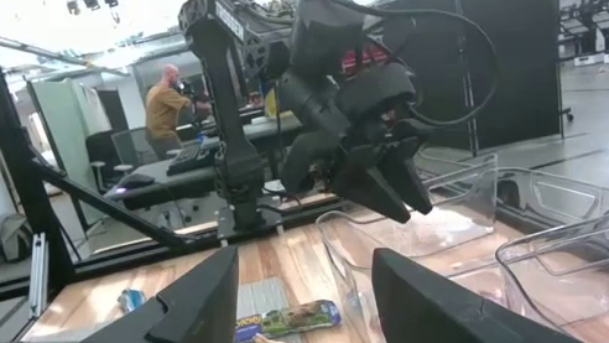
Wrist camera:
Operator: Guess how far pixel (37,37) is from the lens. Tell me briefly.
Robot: The camera is 153.4 inches from pixel (37,37).
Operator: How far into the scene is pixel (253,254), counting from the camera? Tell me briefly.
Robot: 27.1 inches from the camera.
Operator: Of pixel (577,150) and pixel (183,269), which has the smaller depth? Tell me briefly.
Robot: Pixel (183,269), by the look of it.
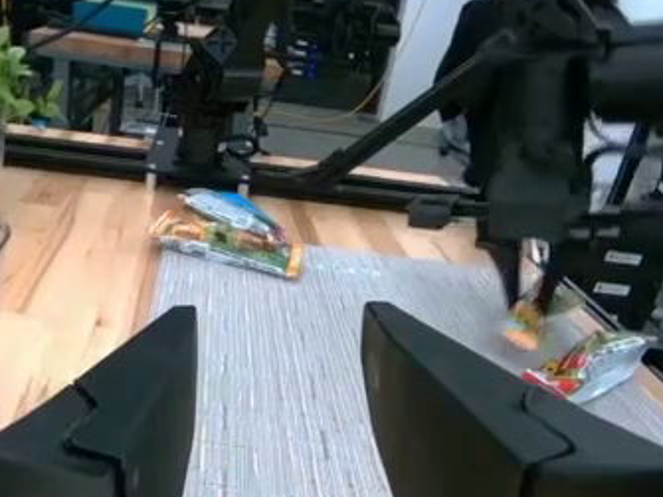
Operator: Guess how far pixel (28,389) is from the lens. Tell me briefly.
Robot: The camera is 13.9 inches from pixel (28,389).
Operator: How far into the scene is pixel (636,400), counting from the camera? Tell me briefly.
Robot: 19.2 inches from the camera.
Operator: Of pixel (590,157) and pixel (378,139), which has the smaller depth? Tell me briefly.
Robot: Pixel (590,157), by the look of it.
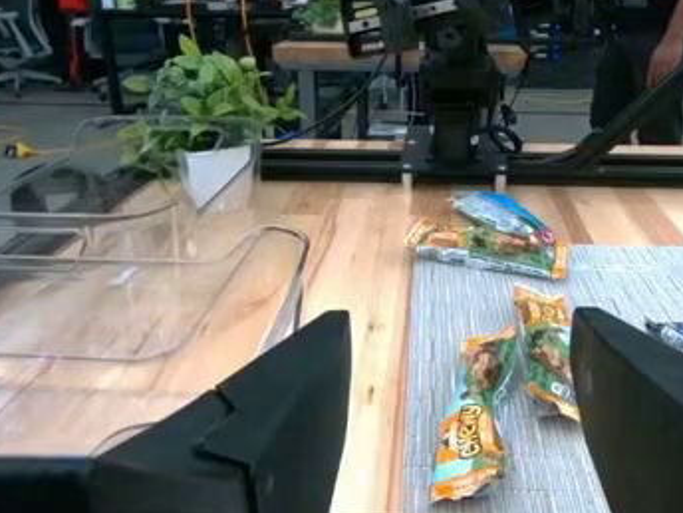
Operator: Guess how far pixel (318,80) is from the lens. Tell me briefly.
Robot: The camera is 87.8 inches from pixel (318,80).
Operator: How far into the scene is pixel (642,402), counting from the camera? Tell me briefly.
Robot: 3.0 inches from the camera.
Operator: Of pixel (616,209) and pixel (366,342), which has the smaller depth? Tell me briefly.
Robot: Pixel (366,342), by the look of it.
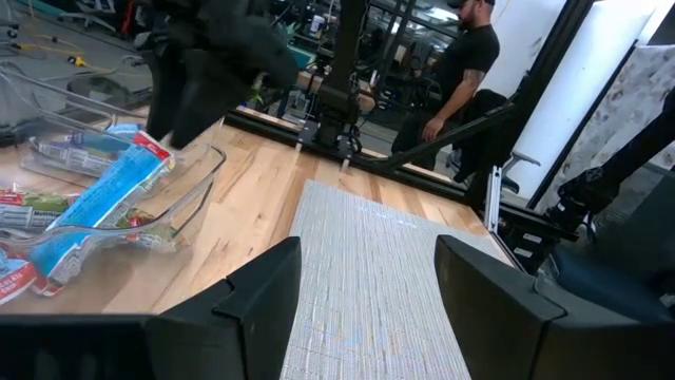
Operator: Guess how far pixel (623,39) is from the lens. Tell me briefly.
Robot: The camera is 100.5 inches from pixel (623,39).
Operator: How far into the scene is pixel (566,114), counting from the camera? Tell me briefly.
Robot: 115.9 inches from the camera.
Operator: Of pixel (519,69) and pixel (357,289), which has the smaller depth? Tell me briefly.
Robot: Pixel (357,289), by the look of it.
